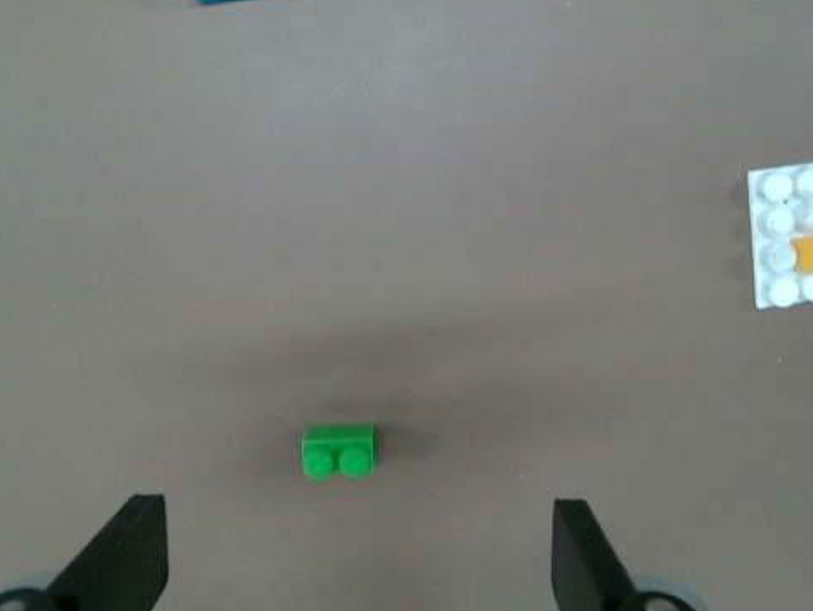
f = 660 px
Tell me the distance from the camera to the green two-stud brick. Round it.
57 centimeters
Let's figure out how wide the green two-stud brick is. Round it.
4 centimeters
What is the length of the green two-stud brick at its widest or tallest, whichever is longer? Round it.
6 centimeters
